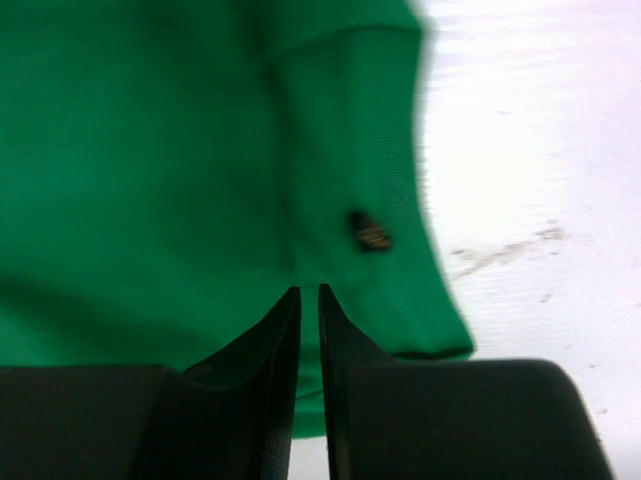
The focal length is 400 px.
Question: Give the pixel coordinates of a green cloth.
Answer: 151,150

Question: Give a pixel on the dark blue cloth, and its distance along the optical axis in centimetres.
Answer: I can't see the dark blue cloth here.

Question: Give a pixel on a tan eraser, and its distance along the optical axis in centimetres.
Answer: I can't tell, because I don't see any tan eraser.

